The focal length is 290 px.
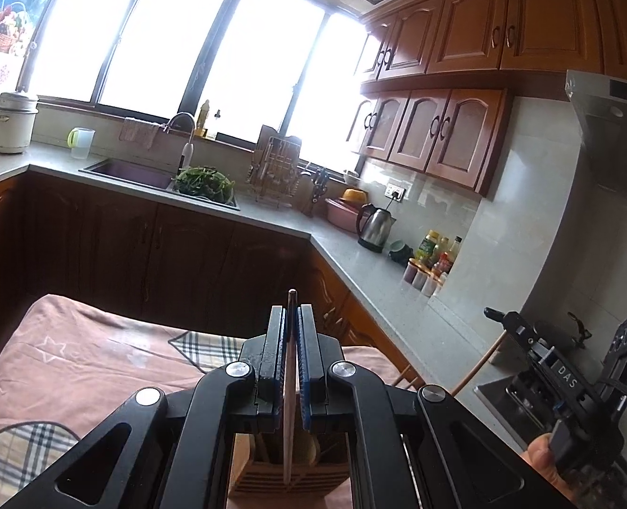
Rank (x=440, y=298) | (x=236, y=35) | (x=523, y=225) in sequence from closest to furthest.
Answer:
(x=523, y=225) → (x=440, y=298) → (x=236, y=35)

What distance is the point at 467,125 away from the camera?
963 mm

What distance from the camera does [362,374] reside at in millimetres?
78

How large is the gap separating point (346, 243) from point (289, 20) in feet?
5.229

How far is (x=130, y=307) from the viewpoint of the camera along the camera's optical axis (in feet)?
4.047

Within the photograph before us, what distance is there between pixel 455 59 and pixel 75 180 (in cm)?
165.8

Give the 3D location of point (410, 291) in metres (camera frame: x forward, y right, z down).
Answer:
(1.134, 0.393, 0.150)

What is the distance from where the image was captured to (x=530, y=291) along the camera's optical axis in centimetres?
69.8

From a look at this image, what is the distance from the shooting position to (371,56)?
57.80 inches

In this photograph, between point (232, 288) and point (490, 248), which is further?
point (232, 288)

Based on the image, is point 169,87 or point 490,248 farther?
point 169,87

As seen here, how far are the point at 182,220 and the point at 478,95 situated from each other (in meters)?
1.342

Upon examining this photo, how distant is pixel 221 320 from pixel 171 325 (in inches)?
10.69

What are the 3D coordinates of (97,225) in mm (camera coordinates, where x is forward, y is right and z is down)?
(1024, -942, -117)

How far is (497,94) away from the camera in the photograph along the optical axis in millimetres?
812

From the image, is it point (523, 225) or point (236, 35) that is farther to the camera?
point (236, 35)

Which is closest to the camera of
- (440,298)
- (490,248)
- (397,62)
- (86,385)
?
(86,385)

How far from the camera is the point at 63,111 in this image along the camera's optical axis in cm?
113.2

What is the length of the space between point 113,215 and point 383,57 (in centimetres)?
160.4

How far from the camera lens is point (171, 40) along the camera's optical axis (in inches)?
53.26

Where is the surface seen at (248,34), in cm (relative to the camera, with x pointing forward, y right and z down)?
(151.0, -40.5, -146.9)

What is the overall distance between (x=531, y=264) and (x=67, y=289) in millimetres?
1915

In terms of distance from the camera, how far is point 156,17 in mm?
1230
